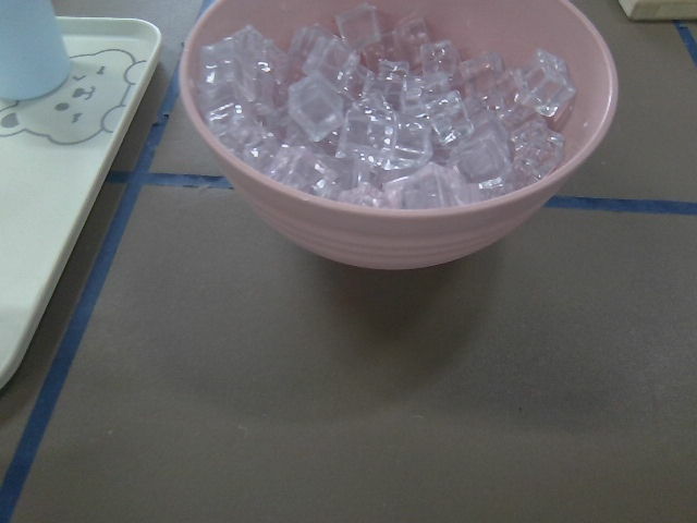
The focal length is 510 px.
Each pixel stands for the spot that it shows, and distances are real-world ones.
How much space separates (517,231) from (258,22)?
0.191 metres

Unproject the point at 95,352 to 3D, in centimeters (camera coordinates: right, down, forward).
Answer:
(-12.8, 4.4, 25.5)

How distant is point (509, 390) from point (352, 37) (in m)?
0.221

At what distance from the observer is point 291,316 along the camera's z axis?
0.266 metres

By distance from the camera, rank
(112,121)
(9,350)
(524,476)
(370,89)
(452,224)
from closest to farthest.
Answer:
(452,224), (524,476), (9,350), (370,89), (112,121)

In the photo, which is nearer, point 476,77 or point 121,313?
point 121,313

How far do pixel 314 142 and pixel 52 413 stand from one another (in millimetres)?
182

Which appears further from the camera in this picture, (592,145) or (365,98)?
(365,98)

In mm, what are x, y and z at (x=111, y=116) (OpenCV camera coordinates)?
(-165, -103, 351)

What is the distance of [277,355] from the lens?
254 millimetres

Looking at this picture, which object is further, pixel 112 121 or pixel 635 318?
pixel 112 121

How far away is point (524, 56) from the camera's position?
0.933ft

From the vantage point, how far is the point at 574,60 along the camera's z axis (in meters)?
0.254

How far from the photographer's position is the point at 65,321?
0.265 metres

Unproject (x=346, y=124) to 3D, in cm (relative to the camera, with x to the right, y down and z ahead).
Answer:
(-0.1, -7.2, 26.0)

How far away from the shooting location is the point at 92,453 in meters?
0.228

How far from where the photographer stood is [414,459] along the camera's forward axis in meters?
0.227

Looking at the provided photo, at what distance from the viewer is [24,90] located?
35.6cm

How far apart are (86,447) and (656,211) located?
336 mm

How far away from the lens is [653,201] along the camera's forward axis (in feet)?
1.023

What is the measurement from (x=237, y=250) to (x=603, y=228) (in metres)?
0.215

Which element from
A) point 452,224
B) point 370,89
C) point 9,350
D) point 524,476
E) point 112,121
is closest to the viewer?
point 452,224

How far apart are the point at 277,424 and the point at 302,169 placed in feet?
0.385
